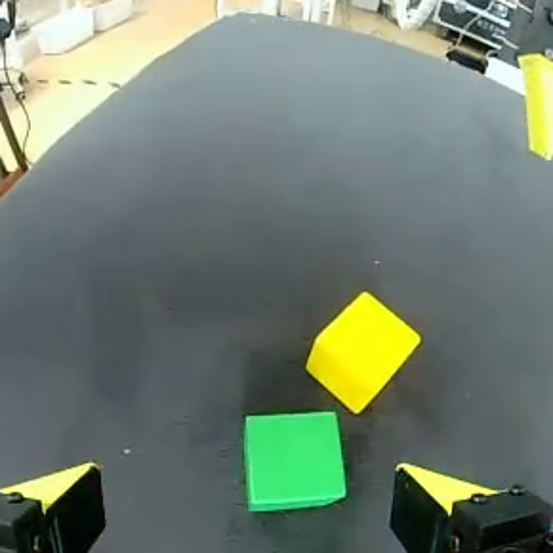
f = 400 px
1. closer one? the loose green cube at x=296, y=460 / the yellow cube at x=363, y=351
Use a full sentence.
Comparing the loose green cube at x=296, y=460 and the yellow cube at x=363, y=351, the smaller distance from the camera belongs to the loose green cube.
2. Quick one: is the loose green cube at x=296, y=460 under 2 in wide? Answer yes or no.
yes
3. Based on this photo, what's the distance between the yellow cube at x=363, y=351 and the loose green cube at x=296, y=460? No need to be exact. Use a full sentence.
From the yellow cube at x=363, y=351 to the loose green cube at x=296, y=460 it is 5 cm.
